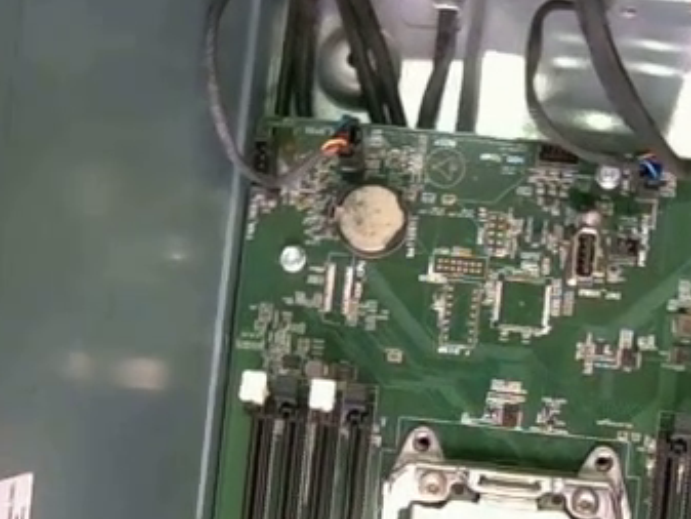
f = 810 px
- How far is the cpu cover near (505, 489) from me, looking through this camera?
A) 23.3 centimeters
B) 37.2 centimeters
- A)
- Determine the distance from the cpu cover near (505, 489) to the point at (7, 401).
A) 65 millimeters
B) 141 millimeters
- B)
